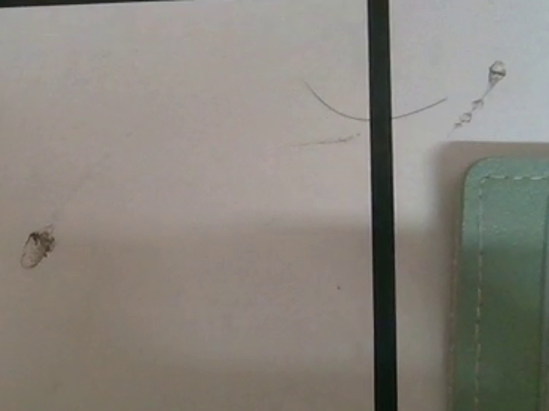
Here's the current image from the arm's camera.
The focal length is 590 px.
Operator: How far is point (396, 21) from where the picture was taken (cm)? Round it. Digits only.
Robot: 11
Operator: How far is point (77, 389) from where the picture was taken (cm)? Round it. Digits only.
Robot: 10
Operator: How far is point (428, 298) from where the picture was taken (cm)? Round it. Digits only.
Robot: 10
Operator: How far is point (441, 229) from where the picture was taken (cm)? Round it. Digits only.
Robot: 11
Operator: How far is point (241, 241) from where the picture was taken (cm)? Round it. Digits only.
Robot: 11
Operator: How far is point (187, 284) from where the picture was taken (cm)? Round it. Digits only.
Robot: 10
